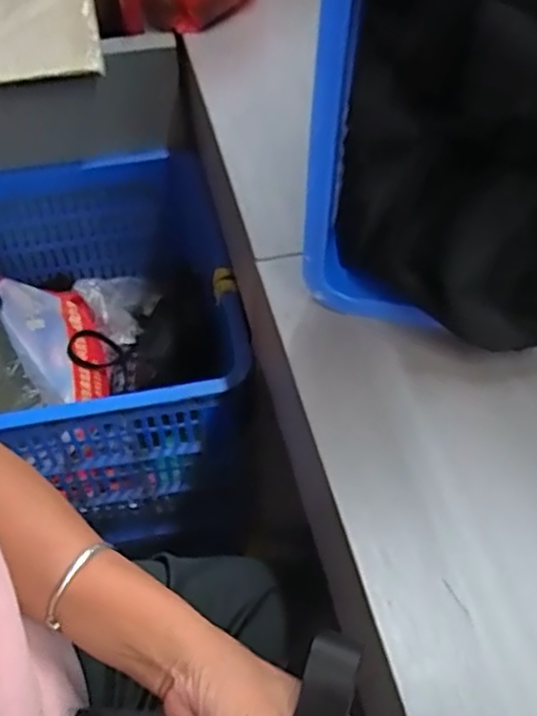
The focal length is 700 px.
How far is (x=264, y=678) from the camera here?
366 mm

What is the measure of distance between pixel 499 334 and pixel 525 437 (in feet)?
0.256

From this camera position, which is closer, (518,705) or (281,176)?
(518,705)

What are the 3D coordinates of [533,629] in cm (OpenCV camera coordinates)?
(16.5, 17.0, 42.8)

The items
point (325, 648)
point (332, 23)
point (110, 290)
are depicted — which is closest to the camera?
point (325, 648)

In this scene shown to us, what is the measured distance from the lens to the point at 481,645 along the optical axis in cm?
42.2

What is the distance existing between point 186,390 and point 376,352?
0.725 ft

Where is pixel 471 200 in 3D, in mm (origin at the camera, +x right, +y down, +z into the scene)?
(152, -117, 556)

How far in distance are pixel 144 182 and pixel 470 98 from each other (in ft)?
1.921

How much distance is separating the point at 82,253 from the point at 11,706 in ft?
2.603

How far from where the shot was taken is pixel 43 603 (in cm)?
39.7

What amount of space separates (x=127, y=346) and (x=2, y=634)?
2.339ft

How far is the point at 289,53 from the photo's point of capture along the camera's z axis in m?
0.870

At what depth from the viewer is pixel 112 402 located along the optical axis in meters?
0.705

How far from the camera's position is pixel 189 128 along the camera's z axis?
926 mm

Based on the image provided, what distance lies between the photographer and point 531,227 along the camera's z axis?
0.547m

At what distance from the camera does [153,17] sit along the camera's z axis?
87.0 cm

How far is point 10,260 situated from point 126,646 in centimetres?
75.2

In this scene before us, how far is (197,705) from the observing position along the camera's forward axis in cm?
35.4

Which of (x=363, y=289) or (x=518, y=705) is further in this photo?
(x=363, y=289)

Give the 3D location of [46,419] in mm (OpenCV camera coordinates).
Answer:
(-227, 63, 697)

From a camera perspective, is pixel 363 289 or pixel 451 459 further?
pixel 363 289

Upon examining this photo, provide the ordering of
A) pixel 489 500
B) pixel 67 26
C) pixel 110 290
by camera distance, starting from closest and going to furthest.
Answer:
1. pixel 489 500
2. pixel 67 26
3. pixel 110 290
